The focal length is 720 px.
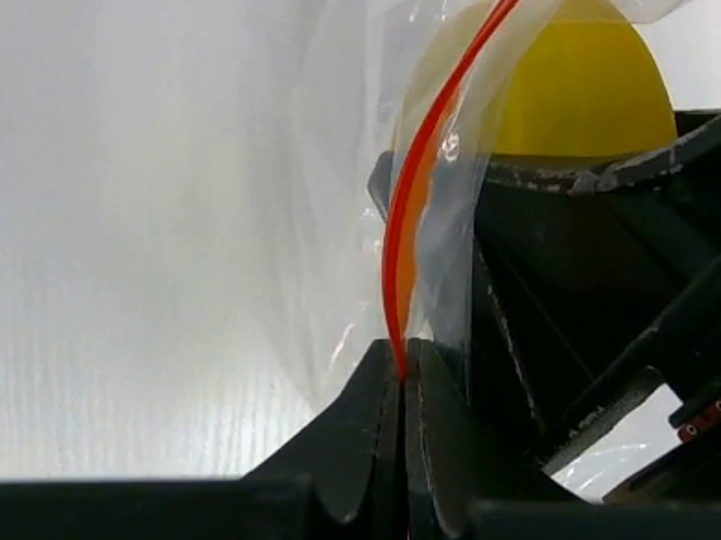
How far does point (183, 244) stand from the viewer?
260 millimetres

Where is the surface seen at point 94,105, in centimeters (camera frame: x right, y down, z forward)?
(-8.8, -5.4, 24.2)

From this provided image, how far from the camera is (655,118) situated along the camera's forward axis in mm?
146

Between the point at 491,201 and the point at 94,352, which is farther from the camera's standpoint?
the point at 94,352

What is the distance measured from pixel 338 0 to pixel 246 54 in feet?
0.15

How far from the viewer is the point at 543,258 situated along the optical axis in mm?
122

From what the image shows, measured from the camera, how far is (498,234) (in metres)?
0.13

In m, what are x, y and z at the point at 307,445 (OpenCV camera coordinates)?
(-0.007, 0.022, 0.092)

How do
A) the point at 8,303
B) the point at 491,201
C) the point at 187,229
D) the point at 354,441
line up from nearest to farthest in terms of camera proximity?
the point at 354,441, the point at 491,201, the point at 8,303, the point at 187,229

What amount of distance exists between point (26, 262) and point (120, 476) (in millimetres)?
80

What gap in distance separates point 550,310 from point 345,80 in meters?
0.19

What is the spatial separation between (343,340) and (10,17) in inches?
6.37

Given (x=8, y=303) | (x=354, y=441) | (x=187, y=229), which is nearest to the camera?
(x=354, y=441)

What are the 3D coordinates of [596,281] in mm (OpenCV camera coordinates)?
(37, 2, 111)

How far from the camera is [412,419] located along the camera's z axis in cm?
10.2

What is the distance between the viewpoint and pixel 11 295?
23.5 centimetres

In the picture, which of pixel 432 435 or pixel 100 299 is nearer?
pixel 432 435

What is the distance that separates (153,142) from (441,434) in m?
0.19

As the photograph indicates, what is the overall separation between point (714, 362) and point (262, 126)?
0.695 ft

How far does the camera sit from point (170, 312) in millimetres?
259

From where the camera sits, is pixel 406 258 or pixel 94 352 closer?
pixel 406 258

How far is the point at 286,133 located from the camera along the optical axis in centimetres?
27.5

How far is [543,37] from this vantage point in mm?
142
